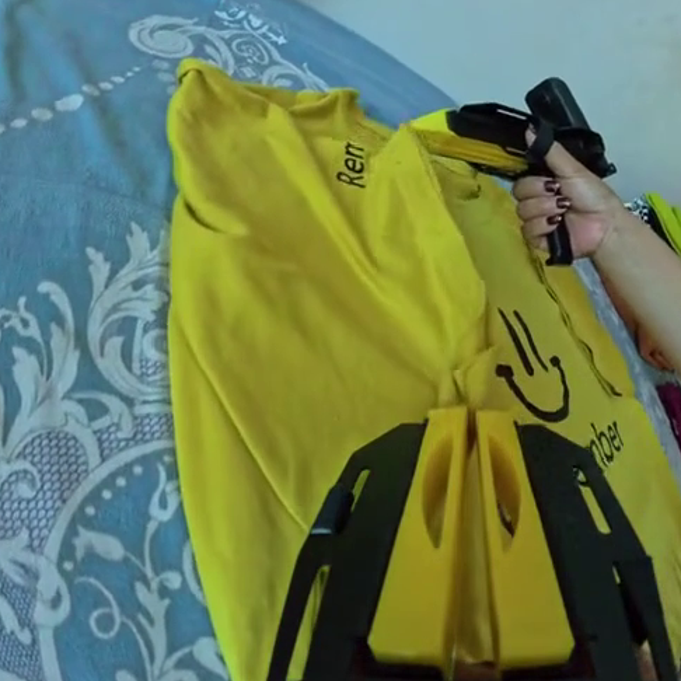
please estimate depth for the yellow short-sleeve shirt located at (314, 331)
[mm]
317 millimetres
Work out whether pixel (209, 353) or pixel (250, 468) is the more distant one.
Pixel (209, 353)
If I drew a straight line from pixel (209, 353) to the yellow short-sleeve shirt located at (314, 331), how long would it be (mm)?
88 millimetres
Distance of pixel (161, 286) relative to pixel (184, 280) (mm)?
19 millimetres
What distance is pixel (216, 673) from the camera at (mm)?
160 millimetres
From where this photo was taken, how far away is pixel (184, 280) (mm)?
280 millimetres
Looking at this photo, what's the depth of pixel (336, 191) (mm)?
432 millimetres
